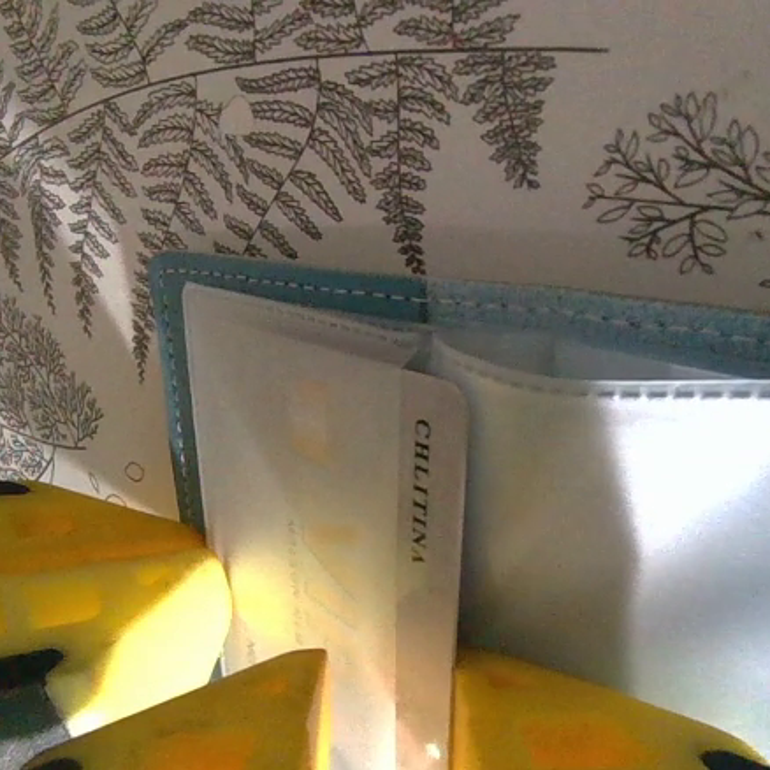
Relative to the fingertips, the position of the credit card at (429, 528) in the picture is higher.
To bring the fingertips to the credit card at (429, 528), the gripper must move 5 mm right, 25 mm up and 1 mm forward.
